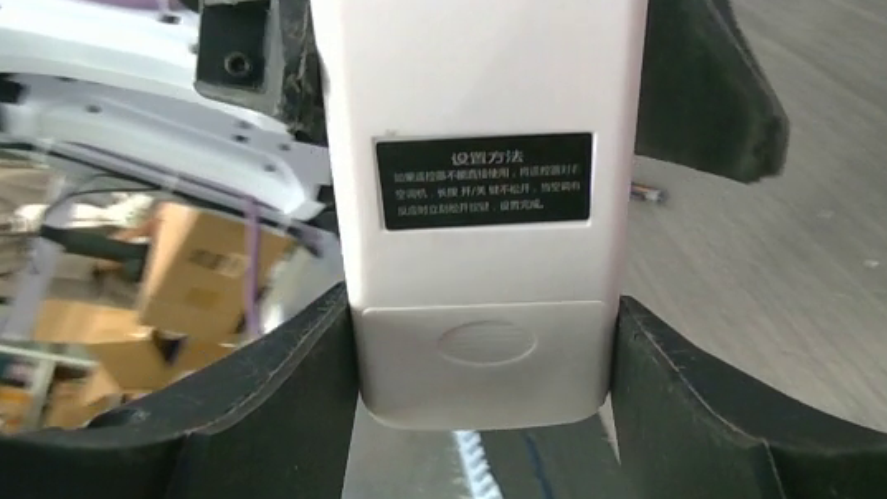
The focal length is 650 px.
How wide is the dark label located at (486, 180) from the gripper's point of view? I need it in mm. Number only.

16

What's your best estimate of how long the dark label located at (486, 180) is? I need it in mm. Number only.

36

